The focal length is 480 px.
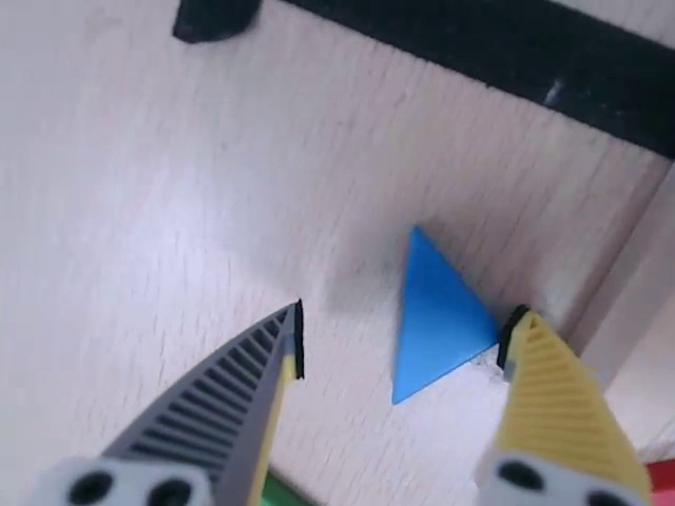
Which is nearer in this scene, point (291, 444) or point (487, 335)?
point (487, 335)

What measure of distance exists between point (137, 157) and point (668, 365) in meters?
0.13

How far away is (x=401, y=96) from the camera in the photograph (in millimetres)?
102

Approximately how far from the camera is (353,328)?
0.12m

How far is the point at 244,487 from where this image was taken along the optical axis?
79 millimetres

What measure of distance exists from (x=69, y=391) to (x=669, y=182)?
0.17m

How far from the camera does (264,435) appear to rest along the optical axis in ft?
0.30

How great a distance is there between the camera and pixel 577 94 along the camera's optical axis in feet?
0.31

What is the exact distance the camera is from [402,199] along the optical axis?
11.0 cm

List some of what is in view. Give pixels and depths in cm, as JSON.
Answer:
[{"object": "small light-blue triangle", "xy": [438, 316], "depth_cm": 11.7}]

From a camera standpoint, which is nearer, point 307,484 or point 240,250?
point 240,250

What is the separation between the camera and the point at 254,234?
12.0 cm

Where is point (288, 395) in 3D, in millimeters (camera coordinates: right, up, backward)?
(-11, -42, -135)

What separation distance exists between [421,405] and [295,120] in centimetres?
8.1

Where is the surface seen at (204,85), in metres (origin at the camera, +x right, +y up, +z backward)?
(-0.028, 0.036, -0.109)

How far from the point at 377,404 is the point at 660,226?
0.08 m

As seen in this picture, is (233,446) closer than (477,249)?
Yes

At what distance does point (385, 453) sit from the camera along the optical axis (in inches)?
5.33
